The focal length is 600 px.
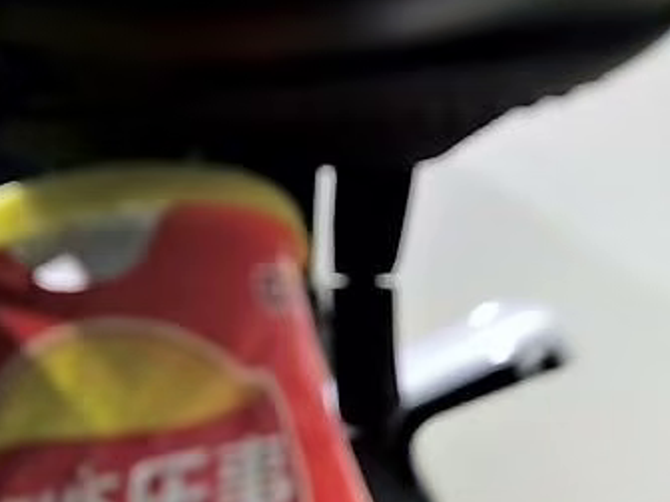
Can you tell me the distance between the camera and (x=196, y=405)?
77 millimetres

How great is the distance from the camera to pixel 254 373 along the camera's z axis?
0.265ft

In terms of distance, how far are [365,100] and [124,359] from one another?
0.045 metres

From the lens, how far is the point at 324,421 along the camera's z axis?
0.283ft

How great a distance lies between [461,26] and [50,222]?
0.190ft

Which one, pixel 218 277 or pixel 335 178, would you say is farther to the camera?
pixel 335 178

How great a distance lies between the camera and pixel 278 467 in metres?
0.078

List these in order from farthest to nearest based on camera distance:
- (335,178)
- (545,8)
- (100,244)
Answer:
1. (335,178)
2. (100,244)
3. (545,8)

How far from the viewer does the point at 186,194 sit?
83 millimetres

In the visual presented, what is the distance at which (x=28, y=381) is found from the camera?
0.076 metres

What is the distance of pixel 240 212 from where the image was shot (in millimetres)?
85

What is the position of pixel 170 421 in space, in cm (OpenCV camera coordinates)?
(-2.2, 2.2, 7.6)

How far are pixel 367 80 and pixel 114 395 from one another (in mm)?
50

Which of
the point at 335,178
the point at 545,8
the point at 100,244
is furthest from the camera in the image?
the point at 335,178

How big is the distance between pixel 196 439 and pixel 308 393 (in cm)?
1.8

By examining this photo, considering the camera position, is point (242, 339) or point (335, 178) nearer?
point (242, 339)

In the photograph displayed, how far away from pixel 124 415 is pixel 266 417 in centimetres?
1.9

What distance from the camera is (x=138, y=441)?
0.074 meters

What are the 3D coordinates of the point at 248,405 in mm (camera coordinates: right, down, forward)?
(-12, 21, 79)

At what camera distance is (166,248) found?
80 mm

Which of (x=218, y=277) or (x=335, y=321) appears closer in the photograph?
(x=218, y=277)

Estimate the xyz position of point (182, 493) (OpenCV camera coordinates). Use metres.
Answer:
(-0.019, 0.031, 0.072)

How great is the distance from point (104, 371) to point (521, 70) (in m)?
0.061
